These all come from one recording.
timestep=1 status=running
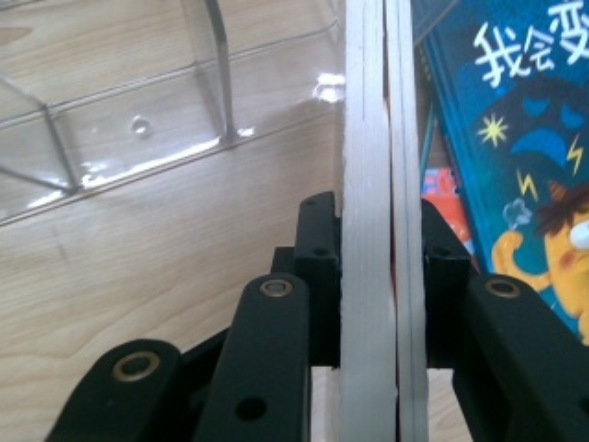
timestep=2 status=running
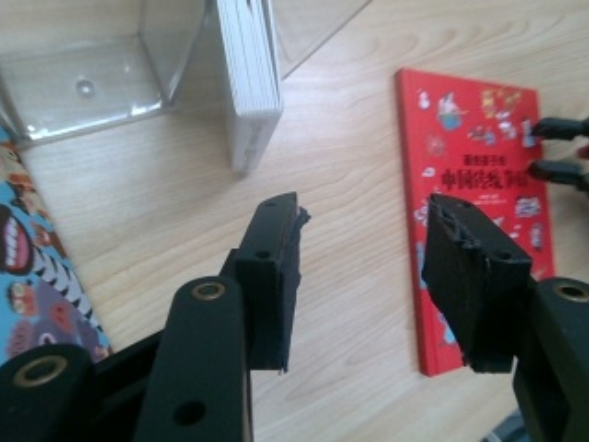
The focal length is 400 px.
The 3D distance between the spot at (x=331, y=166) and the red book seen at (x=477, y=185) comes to 0.141 metres.
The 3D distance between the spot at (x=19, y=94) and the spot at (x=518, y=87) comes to 0.401 metres.
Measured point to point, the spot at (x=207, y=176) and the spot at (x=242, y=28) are 0.134 metres apart.
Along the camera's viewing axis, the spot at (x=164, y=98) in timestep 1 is 0.215 metres out.
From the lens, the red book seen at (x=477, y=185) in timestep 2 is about 0.339 metres away.
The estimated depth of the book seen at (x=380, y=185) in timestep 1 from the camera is 0.085 metres.
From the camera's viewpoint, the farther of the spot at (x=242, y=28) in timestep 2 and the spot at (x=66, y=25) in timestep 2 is the spot at (x=66, y=25) in timestep 2.
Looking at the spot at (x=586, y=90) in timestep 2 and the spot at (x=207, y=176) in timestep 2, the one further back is the spot at (x=586, y=90) in timestep 2.
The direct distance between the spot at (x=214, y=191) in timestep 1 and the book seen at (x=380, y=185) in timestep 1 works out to 0.145 metres.
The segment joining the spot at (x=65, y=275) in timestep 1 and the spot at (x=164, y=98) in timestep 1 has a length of 0.103 metres.
